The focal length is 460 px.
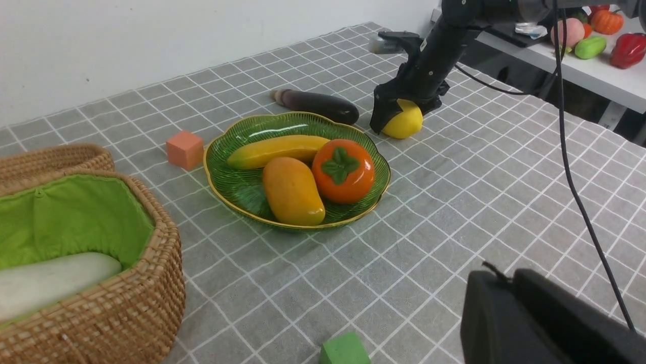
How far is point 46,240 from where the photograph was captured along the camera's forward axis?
17.25 inches

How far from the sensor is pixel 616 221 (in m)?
0.68

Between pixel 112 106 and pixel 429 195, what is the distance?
52.6 cm

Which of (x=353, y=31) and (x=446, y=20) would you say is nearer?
(x=446, y=20)

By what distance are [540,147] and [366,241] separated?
44.9 centimetres

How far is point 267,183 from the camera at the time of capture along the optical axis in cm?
56.4

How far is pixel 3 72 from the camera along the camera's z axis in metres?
0.63

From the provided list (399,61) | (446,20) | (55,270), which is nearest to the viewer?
(55,270)

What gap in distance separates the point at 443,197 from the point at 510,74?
28.79 inches

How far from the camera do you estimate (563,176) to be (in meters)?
0.78

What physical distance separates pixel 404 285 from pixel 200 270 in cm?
24.1

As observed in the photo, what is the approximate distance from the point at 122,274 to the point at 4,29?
46.0 cm

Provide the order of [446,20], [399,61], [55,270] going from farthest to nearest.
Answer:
[399,61]
[446,20]
[55,270]

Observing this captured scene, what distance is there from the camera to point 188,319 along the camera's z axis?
0.47 metres

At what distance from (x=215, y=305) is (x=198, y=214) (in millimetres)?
136

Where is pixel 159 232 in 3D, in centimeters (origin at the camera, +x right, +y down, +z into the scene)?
(-13.6, 4.2, 38.4)

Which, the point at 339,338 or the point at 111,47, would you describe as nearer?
the point at 339,338

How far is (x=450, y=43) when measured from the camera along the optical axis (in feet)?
2.00

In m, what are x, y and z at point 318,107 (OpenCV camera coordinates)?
(-0.008, -0.122, 0.757)

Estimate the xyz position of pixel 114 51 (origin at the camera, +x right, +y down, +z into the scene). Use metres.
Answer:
(-0.324, -0.204, 0.723)

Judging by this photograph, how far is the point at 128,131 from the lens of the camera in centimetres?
70.6

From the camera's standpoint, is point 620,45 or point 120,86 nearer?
point 120,86

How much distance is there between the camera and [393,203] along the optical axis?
669mm
